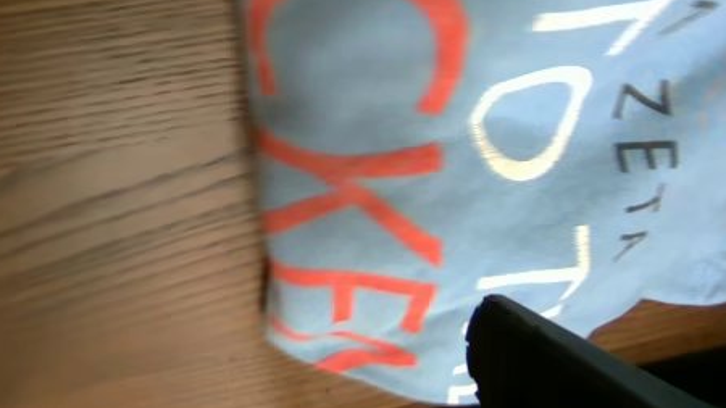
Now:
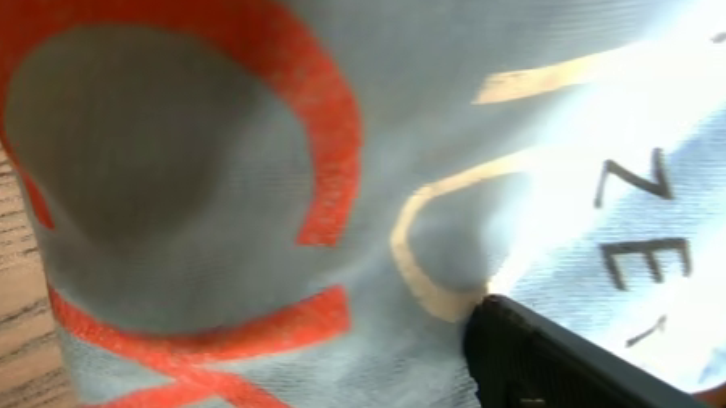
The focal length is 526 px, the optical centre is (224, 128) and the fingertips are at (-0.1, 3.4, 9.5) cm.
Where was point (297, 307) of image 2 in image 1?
[411, 150]
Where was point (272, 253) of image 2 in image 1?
[401, 114]
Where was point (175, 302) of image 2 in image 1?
[339, 137]
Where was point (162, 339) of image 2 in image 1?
[329, 159]
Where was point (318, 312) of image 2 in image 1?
[424, 155]
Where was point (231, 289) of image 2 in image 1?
[374, 133]
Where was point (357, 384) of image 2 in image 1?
[442, 205]
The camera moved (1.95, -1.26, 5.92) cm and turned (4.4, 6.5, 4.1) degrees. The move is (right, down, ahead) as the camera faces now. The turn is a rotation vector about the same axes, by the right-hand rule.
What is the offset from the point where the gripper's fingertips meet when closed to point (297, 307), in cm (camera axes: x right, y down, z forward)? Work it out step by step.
In image 1: (411, 150)
Lens distortion: small
Without the rotation = (411, 150) rotated by (-4.4, -6.5, -4.1) degrees = (349, 178)
Parallax in y = 178 - 307 = -129 px
Pixels from centre = 178 - 128 = 50 px
Depth = (focal length * move down - pixels from centre * move ahead) / parallax = (526 * (-1.26) - 50 * 5.92) / (-129) = (-662.76 - 296) / (-129) = -958.76 / (-129) = 7.4 cm
Right of the camera = (x - centre x) * depth / focal length = (297 - 224) * 7.4 / 526 = 1.0 cm
Down from the camera = (y - centre y) * depth / focal length = (307 - 128) * 7.4 / 526 = 2.5 cm
From the fingertips = (right, down, depth) - fingertips = (1.0, 2.5, 7.4) - (-0.1, 3.4, 9.5) = (1.1, -0.9, -2.1) cm
Would closing now pinch that exact spot? maybe
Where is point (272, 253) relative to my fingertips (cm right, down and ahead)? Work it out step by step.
In image 1: (401, 114)
Lens distortion: small
Without the rotation = (401, 114) rotated by (-4.4, -6.5, -4.1) degrees = (337, 144)
Parallax in y = 144 - 253 = -109 px
Pixels from centre = 144 - 128 = 16 px
Depth = (focal length * move down - pixels from centre * move ahead) / parallax = (526 * (-1.26) - 16 * 5.92) / (-109) = (-662.76 - 94.72) / (-109) = -757.48 / (-109) = 6.9 cm
Right of the camera = (x - centre x) * depth / focal length = (272 - 224) * 6.9 / 526 = 0.6 cm
Down from the camera = (y - centre y) * depth / focal length = (253 - 128) * 6.9 / 526 = 1.6 cm
From the fingertips = (right, down, depth) - fingertips = (0.6, 1.6, 6.9) - (-0.1, 3.4, 9.5) = (0.7, -1.8, -2.6) cm
Would closing now pinch that exact spot? no
